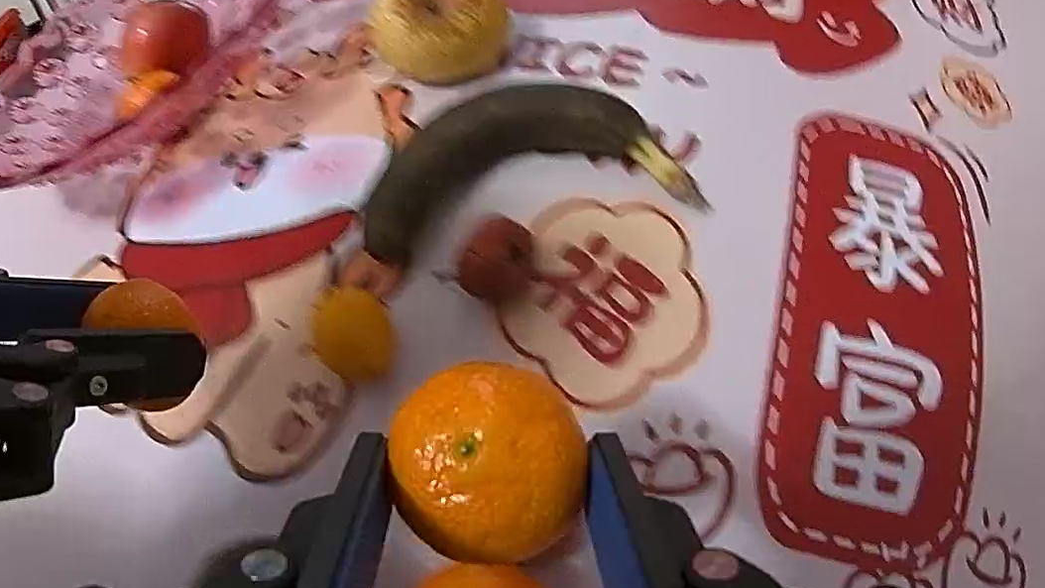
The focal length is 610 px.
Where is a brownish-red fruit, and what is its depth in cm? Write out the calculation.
Pixel: (498, 255)
Edge pixels: (481, 298), (519, 223)
Size in the image = √((519 − 481)² + (298 − 223)²) = 84 px
Actual size ≈ 3.1 cm
Depth = focal length × actual size ÷ size in the image = 610 × 3.1 ÷ 84 = 22.5 cm
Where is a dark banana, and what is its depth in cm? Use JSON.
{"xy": [498, 125], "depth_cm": 25.7}
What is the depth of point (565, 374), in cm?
21.9
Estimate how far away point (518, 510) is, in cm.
9.8
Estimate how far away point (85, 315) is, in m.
0.15
